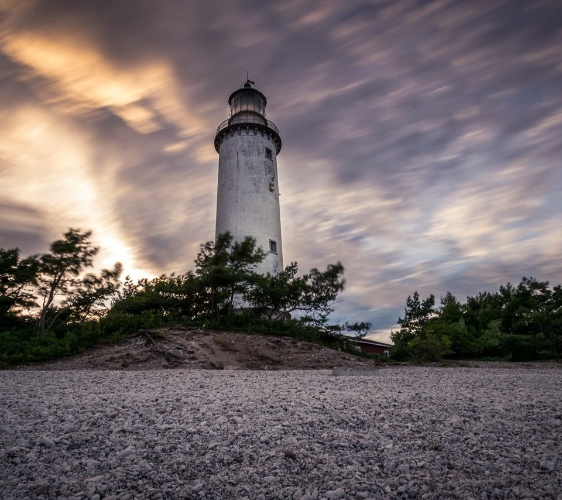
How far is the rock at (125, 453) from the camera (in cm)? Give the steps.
Edges: (116, 458), (133, 450)
Actual size ≈ 17.5 cm
Size in pixels = √((133 − 116)² + (458 − 450)²) = 19 px
Focal length ≈ 360 px
Depth = focal length × actual size / size in pixels = 360 × 17.5 / 19 = 331.6 cm
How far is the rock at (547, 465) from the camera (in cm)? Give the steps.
Edges: (539, 463), (555, 466)
Actual size ≈ 13.8 cm
Size in pixels = √((555 − 539)² + (466 − 463)²) = 16 px
Depth = focal length × actual size / size in pixels = 360 × 13.8 / 16 = 310.5 cm
